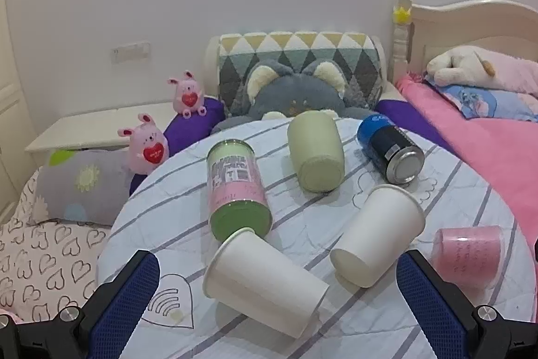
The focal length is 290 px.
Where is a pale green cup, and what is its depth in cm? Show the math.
Pixel: (317, 154)
Opposite edges: (291, 156), (342, 146)
Apparent size = √((342 − 291)² + (156 − 146)²) = 52 px
Physical size ≈ 6.9 cm
Depth = focal length × physical size ÷ apparent size = 290 × 6.9 ÷ 52 = 38.5 cm
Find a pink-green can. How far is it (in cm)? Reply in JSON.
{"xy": [236, 196], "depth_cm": 27.6}
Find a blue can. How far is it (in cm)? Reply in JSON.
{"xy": [394, 154], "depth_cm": 35.4}
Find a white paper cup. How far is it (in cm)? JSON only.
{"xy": [249, 276], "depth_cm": 20.4}
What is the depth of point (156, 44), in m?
1.189
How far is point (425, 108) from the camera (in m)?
0.970
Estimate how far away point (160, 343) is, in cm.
20.3
